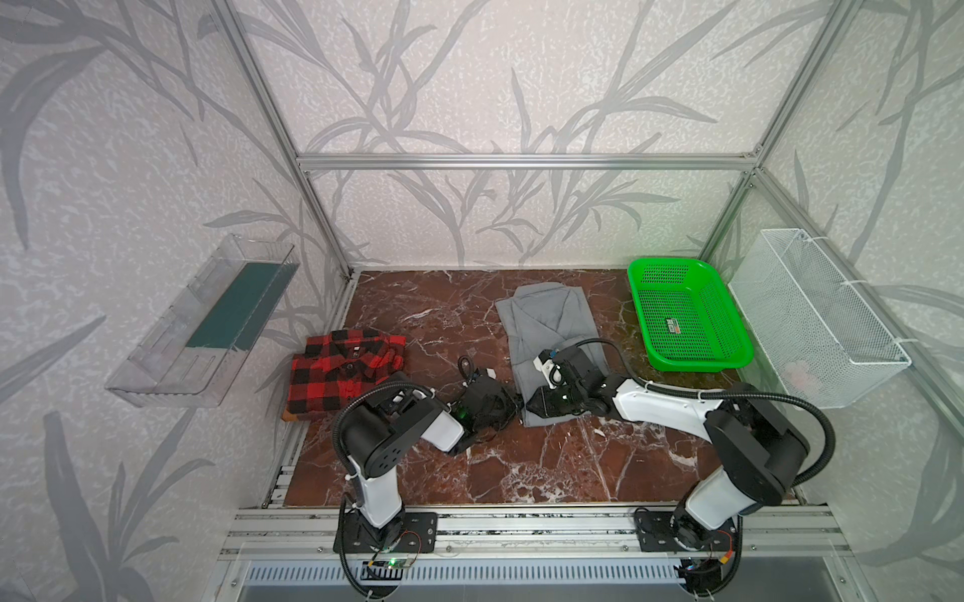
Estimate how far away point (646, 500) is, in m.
0.80
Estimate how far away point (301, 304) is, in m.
1.04
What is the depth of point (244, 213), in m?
0.81
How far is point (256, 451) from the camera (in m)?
0.85
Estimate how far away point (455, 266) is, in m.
1.29
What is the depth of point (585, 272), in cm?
126.3
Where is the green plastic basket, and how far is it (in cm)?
(691, 320), 111.1 cm
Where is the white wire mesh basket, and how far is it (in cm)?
(807, 341), 81.7 cm
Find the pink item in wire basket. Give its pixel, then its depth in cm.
(796, 373), 75.8 cm
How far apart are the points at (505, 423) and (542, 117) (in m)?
0.74
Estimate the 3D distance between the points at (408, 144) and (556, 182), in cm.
41.2
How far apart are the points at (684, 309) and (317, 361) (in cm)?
104.2
